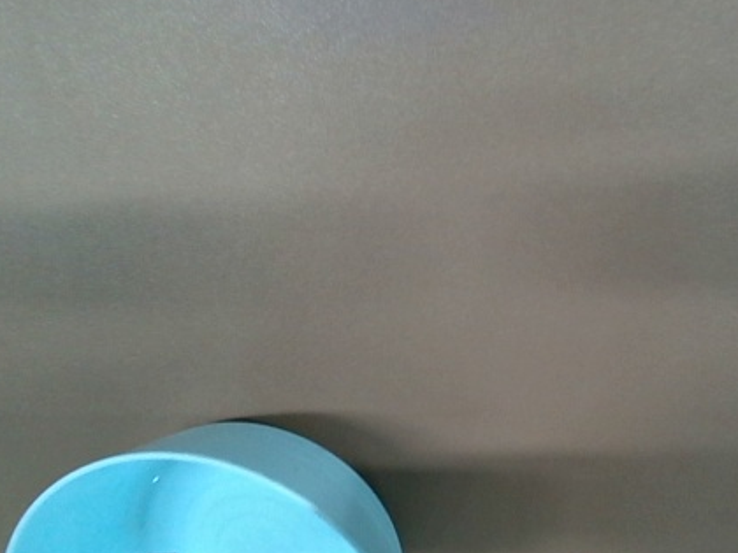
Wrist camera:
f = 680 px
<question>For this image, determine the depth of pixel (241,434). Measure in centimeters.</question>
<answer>Pixel (241,434) lies at roughly 19.7 cm from the camera.</answer>
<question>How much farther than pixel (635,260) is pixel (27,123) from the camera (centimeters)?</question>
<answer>The offset in depth of pixel (27,123) relative to pixel (635,260) is 3.2 cm.</answer>
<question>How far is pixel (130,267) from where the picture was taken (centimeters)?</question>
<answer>From the viewpoint of this photo, pixel (130,267) is 21.3 cm away.</answer>
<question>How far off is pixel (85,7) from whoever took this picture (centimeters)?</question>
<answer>Looking through the camera, pixel (85,7) is about 19.9 cm away.</answer>
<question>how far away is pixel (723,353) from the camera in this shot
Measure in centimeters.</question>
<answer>Relative to the camera, pixel (723,353) sits at a depth of 17.8 cm.</answer>
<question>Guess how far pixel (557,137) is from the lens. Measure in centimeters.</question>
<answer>Pixel (557,137) has a depth from the camera of 17.7 cm.</answer>
